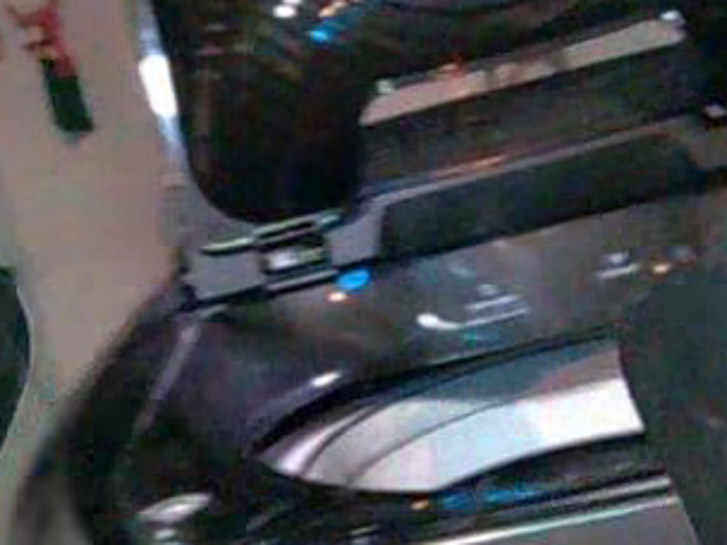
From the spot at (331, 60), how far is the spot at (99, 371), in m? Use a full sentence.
From the spot at (331, 60) to the spot at (99, 371) it is 0.278 meters.
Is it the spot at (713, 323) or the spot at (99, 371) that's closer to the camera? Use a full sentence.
Of the spot at (713, 323) and the spot at (99, 371), the lower depth value goes to the spot at (713, 323).
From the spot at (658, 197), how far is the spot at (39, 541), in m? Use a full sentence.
A straight line from the spot at (658, 197) to the spot at (39, 541) would be 0.520 meters long.
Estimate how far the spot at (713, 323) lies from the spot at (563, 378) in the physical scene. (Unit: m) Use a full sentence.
The distance of the spot at (563, 378) from the spot at (713, 323) is about 0.738 meters.
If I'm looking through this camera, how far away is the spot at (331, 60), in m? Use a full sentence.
In camera coordinates, the spot at (331, 60) has a depth of 0.665 meters.
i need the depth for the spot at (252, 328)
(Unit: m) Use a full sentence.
Along the camera's viewing axis, the spot at (252, 328) is 0.695 meters out.
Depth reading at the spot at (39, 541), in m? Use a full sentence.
Along the camera's viewing axis, the spot at (39, 541) is 0.346 meters out.
